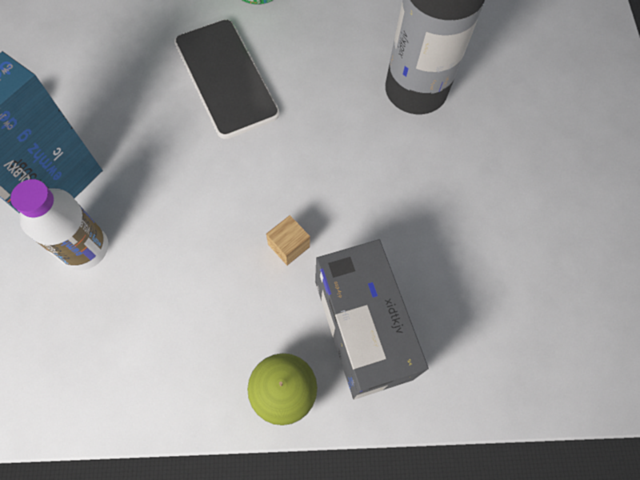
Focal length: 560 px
1. Checking: how far is the phone located at (226, 78) from my camera right now? Roughly is fine.
653 millimeters
2. So how far away from us is the box located at (38, 137) in this picture? Roughly is fine.
503 millimeters
3. What depth would a depth sensor at the camera report for the block located at (288, 240)? Roughly is fine.
554 millimeters
4. What's the depth of the point at (105, 70) in this frame? Roughly is fine.
663 millimeters
5. Please tell me the depth of the bottle located at (59, 225) as seen from the camera. Roughly is fine.
489 millimeters
